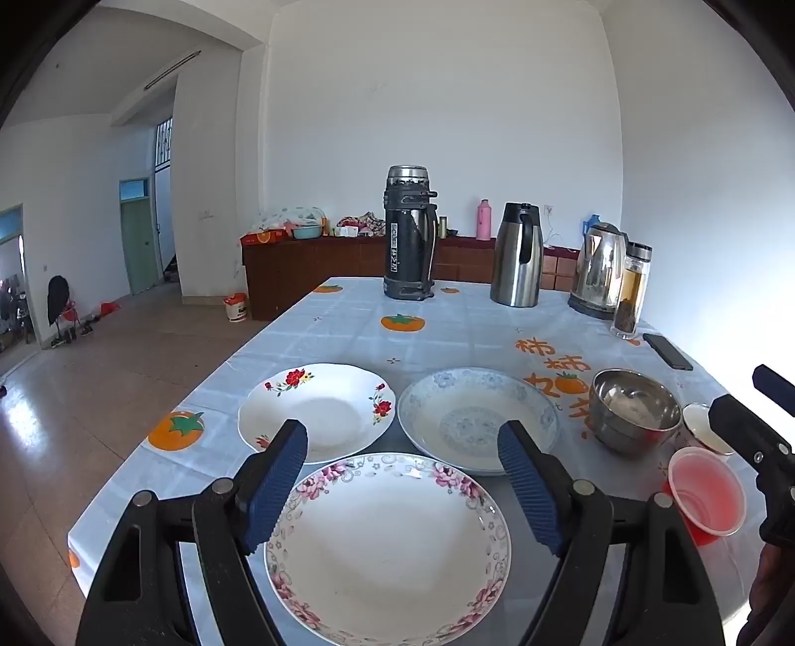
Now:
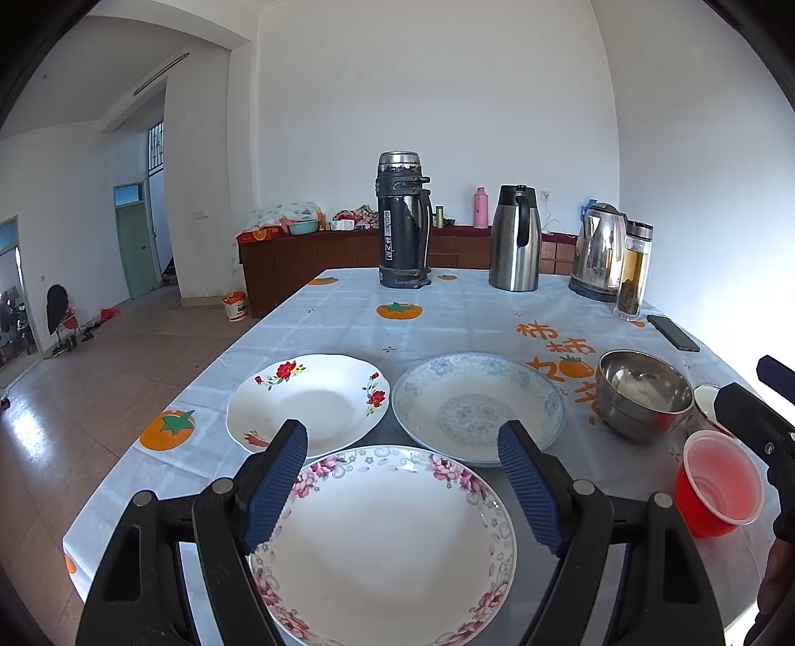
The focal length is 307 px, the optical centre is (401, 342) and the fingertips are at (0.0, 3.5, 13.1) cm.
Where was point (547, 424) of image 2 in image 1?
[542, 437]
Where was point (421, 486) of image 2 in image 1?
[424, 491]
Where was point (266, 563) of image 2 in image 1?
[280, 560]
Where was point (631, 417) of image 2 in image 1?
[621, 433]
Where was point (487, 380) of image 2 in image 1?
[487, 394]
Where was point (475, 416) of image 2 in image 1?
[475, 428]
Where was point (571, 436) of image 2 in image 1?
[564, 449]
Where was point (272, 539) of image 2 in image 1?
[280, 538]
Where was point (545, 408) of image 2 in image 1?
[541, 422]
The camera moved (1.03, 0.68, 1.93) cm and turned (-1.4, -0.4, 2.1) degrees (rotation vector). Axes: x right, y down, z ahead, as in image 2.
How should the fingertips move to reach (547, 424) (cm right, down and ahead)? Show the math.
In image 1: (542, 437)
Lens distortion: too large to triangulate
Depth by eye ≈ 27.0 cm
Right of the camera ≈ 14.4 cm
Down from the camera ≈ 8.0 cm
Offset = (right, down, depth) − fingertips = (14.4, 8.0, 27.0) − (0.0, 3.5, 13.1) = (14.4, 4.5, 13.9) cm
Is that point where the fingertips would close? no
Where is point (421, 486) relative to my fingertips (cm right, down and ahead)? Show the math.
In image 1: (424, 491)
Lens distortion: too large to triangulate
Depth by eye ≈ 22.3 cm
Right of the camera ≈ 1.6 cm
Down from the camera ≈ 11.4 cm
Offset = (right, down, depth) − fingertips = (1.6, 11.4, 22.3) − (0.0, 3.5, 13.1) = (1.6, 7.9, 9.2) cm
Is that point where the fingertips would close? no
